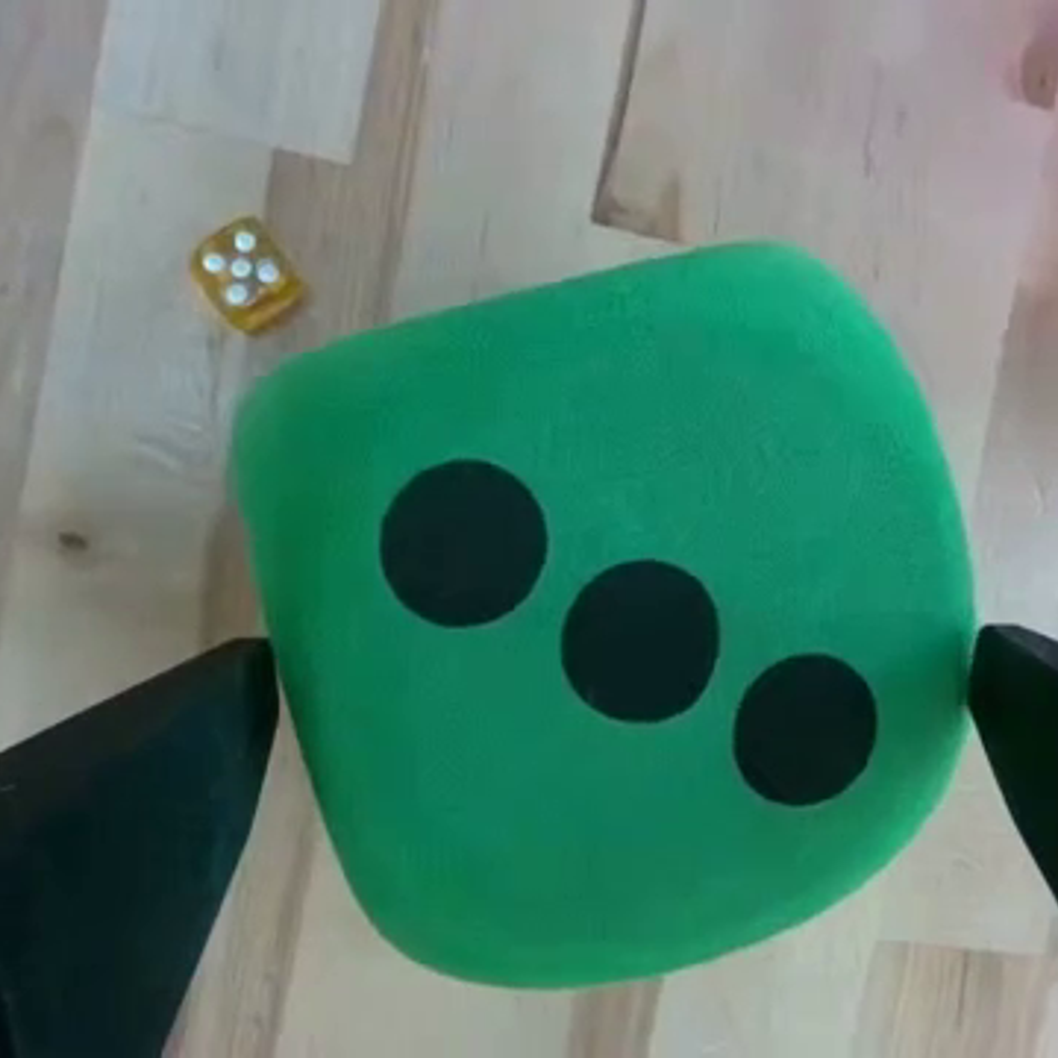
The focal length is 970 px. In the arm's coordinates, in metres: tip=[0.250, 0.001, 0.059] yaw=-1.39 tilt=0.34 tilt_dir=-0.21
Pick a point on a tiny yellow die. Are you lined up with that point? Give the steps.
Tiny yellow die: at (242, 271)
Where the gripper would land: (651, 688)
Error right in the image ≈ -0.055 m
Error up in the image ≈ 0.057 m
Image right, in the arm's axes = (cos(yaw), sin(yaw)) = (cos(-1.39), sin(-1.39)) = (0.180, -0.984)
Image up, in the arm's axes = (-sin(yaw), cos(yaw)) = (0.984, 0.180)
Move = error right · image right + error up · image up = -0.055 · (0.180, -0.984) + 0.057 · (0.984, 0.180) = (0.046, 0.064) m
Goal = tip + move = (0.250, 0.001) + (0.046, 0.064) = (0.296, 0.065) m
Length of the move = √(0.046² + 0.064²) = 0.079 m
Lined up (within 0.02 m)? 0.079 ≥ 0.02, so no
